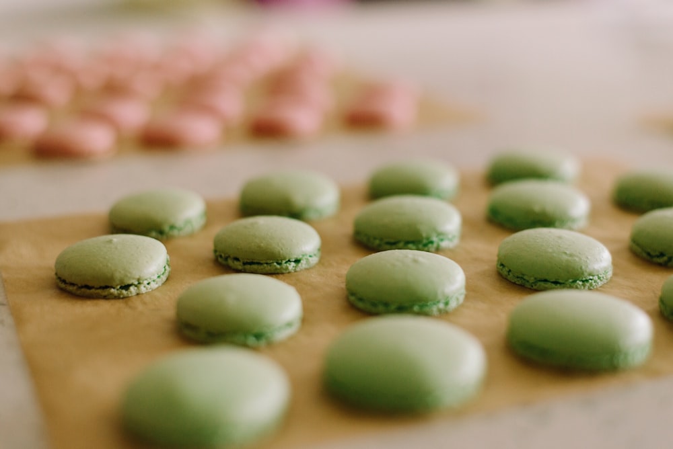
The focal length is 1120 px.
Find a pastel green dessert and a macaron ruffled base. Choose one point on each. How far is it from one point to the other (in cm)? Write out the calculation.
Pastel green dessert: at (404, 365), depth ≈ 33.1 cm
Macaron ruffled base: at (241, 336), depth ≈ 36.1 cm
Gap across the image ≈ 5.1 cm
Depth gap = 36.1 - 33.1 = 3.0 cm
Total distance = √(gap across the image² + depth gap²) = √(5.1² + 3.0²) = 5.9 cm
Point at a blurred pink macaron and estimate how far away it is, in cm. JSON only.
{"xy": [77, 140], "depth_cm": 58.0}
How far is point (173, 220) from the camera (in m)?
0.456
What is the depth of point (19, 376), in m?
0.351
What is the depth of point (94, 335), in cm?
37.2
